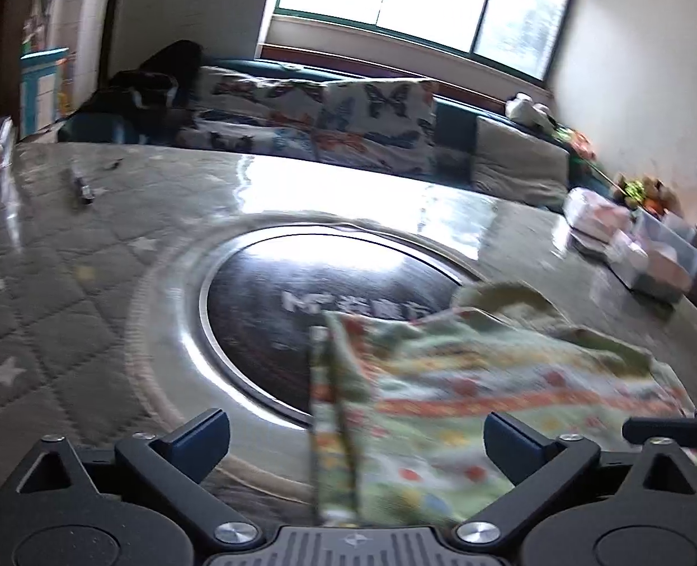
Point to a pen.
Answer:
[80,189]

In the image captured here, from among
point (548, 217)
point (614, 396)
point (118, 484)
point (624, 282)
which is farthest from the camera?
point (548, 217)

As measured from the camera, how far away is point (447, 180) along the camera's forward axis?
1.908 metres

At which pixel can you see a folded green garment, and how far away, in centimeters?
[471, 401], 21.7 centimeters

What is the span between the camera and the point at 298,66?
6.185 ft

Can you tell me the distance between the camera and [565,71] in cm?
245.7

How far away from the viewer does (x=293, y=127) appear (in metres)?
1.743

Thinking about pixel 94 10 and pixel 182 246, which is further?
pixel 94 10

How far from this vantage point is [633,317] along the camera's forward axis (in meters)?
0.410

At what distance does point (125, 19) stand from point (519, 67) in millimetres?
2612

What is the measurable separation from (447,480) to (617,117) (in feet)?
8.797

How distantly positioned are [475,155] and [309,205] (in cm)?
182.3

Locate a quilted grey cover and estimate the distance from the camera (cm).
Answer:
(19, 311), 21.2 cm

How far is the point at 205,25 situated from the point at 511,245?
191.4 centimetres

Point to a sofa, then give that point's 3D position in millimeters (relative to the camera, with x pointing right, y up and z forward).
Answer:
(354, 116), at (26, 762, 1797)

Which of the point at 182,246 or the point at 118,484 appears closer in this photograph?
the point at 118,484

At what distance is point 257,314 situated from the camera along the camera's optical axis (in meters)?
0.275

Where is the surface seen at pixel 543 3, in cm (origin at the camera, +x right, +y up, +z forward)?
(141.7, 212.3, 232.4)

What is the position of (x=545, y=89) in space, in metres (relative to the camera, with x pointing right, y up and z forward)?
(1.456, 1.482, 2.636)

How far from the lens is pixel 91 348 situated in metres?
0.207

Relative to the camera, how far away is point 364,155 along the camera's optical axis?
1803mm
